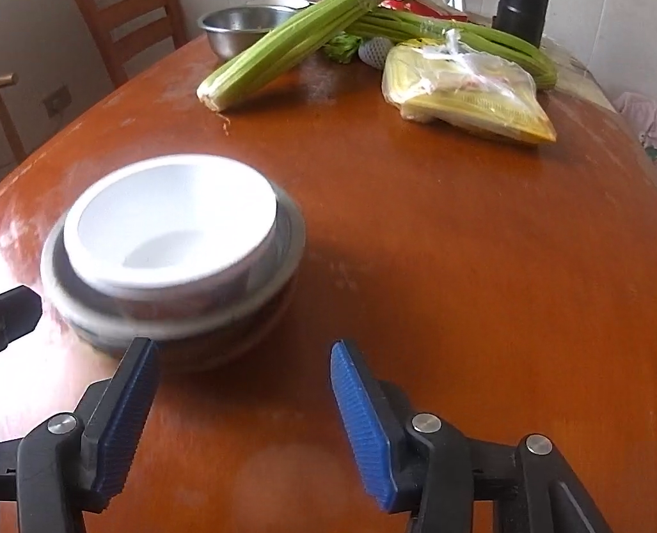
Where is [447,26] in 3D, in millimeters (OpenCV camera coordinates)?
(195, -346, 492)

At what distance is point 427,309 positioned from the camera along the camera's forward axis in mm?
265

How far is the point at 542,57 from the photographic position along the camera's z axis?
1.763 feet

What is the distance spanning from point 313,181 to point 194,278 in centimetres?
21.0

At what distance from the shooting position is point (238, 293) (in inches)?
6.61

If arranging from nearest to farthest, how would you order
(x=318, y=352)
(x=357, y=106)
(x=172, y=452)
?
1. (x=172, y=452)
2. (x=318, y=352)
3. (x=357, y=106)

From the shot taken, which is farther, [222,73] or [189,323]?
[222,73]

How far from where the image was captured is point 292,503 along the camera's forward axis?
0.177 m

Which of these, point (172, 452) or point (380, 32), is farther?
point (380, 32)

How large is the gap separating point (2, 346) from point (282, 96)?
42.4 cm

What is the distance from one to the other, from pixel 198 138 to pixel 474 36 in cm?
44.9

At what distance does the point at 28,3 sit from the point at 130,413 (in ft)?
4.182

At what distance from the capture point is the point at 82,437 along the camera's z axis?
6.7cm

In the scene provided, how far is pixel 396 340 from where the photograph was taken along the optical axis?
0.247 m

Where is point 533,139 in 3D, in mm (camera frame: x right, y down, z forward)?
(246, -139, 400)

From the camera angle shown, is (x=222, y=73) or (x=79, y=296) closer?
(x=79, y=296)

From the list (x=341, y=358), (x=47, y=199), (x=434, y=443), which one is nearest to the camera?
(x=434, y=443)

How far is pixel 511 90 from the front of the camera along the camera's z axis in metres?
0.413

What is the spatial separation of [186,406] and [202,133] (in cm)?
28.6

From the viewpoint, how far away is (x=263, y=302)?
0.172 m

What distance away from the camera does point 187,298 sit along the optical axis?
152 mm

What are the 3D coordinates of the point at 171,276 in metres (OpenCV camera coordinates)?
(-0.061, 0.004, 0.147)

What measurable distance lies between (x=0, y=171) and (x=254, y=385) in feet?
3.562
